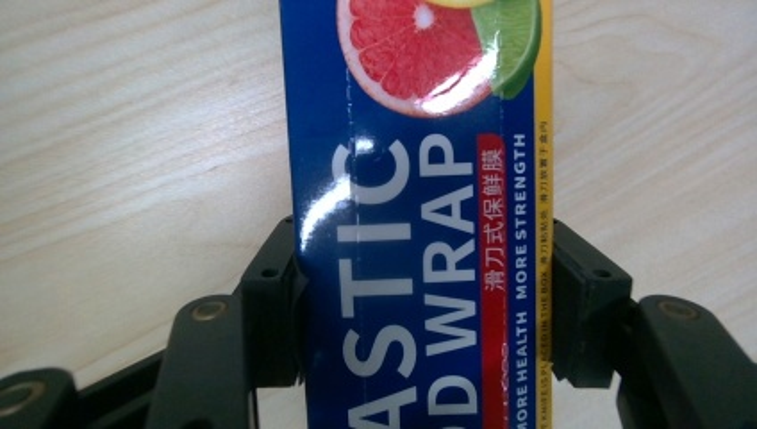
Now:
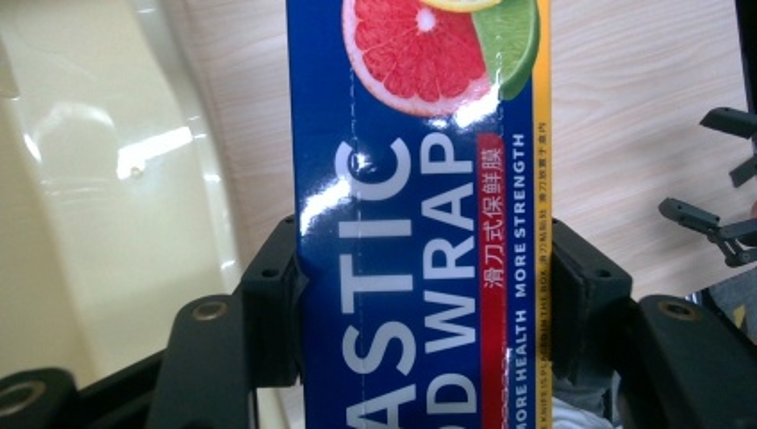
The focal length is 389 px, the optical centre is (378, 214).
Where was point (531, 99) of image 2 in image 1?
moved
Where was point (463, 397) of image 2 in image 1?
moved
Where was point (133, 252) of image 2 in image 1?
out of view
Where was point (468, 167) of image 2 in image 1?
moved
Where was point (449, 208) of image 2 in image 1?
moved
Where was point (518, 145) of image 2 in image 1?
moved
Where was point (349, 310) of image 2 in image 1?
moved
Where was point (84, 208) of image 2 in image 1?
out of view
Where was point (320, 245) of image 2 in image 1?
moved
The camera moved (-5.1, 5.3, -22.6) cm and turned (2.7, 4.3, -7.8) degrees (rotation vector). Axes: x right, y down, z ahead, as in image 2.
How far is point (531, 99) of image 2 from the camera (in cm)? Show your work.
Same point in image 1: it moved, so can't triangulate
Estimated depth: about 8.0 cm
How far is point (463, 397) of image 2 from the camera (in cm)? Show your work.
Same point in image 1: it moved, so can't triangulate
Estimated depth: about 8.1 cm
